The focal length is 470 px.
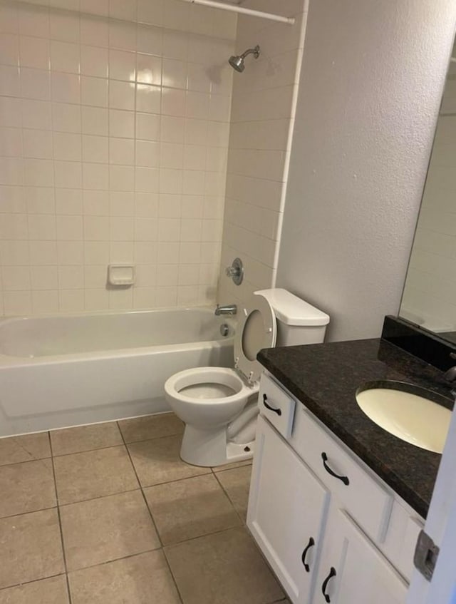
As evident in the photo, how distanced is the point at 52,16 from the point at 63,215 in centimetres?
105

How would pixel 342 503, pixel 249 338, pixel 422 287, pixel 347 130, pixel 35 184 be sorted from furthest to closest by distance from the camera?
pixel 35 184, pixel 249 338, pixel 347 130, pixel 422 287, pixel 342 503

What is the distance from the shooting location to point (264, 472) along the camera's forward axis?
161cm

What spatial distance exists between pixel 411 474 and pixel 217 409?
4.01 feet

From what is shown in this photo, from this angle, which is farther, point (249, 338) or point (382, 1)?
point (249, 338)

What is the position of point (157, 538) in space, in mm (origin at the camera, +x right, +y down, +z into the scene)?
(-280, 931, 1860)

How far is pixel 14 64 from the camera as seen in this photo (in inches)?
99.3

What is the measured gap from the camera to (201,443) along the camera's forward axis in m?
2.27

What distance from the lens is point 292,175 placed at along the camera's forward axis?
92.3 inches

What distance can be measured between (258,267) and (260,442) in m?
1.26

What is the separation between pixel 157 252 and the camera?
312 centimetres

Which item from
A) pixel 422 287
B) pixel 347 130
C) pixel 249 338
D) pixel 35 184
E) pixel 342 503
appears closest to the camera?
pixel 342 503

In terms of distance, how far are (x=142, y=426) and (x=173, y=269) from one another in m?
1.09

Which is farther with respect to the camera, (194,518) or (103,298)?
(103,298)

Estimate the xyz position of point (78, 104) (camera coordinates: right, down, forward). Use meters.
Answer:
(-0.85, -1.12, 2.68)

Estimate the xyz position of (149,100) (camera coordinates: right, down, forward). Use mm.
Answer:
(-465, -1197, 2809)

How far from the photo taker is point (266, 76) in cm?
251

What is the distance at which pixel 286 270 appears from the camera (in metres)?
2.44

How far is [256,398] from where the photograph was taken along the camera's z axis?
2.37 m

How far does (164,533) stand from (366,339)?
111cm

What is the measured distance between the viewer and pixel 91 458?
7.56ft

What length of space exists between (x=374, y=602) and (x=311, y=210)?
5.17ft

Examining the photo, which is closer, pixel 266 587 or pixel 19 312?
pixel 266 587
